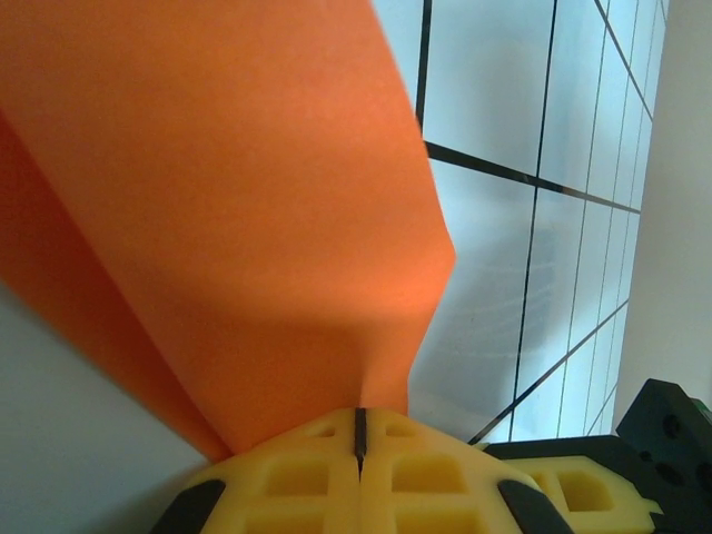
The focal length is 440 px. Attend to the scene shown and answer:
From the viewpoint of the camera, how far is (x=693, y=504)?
0.102 metres

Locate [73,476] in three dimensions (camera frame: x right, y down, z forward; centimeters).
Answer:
(-3.6, 2.6, 5.6)

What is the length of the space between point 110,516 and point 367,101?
0.254ft

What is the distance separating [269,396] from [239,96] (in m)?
0.048

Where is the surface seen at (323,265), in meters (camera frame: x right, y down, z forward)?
(-0.005, -0.001, 0.078)

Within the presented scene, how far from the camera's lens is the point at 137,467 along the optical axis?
0.062m

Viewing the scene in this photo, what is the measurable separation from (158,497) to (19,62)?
59mm

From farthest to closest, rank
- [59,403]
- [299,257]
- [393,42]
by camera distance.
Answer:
1. [393,42]
2. [299,257]
3. [59,403]

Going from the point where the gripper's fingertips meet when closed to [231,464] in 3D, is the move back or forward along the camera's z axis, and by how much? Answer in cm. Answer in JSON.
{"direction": "back", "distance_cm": 2.5}

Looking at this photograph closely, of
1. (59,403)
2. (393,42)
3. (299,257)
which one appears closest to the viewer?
(59,403)

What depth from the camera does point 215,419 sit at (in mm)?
69

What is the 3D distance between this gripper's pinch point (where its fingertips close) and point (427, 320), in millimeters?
36

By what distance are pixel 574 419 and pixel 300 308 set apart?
1.064 feet

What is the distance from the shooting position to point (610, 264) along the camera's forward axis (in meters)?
0.371

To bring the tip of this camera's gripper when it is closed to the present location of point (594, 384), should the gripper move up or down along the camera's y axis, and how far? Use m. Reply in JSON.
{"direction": "down", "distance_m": 0.065}

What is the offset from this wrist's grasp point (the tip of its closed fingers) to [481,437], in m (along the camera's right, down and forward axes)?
(0.049, 0.032, 0.079)

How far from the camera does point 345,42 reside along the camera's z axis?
0.075m

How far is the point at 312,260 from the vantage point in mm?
76

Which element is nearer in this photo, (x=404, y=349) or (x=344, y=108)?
(x=344, y=108)

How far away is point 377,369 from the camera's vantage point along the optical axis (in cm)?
9.6

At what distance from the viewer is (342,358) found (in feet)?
0.282

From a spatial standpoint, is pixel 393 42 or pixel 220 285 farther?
pixel 393 42

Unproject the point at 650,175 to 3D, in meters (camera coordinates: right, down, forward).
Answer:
(0.363, -0.116, 0.534)

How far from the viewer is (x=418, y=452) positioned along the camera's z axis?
72mm

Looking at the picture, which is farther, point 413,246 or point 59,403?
point 413,246

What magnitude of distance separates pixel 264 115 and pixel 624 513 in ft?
0.368

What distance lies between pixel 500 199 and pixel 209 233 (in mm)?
121
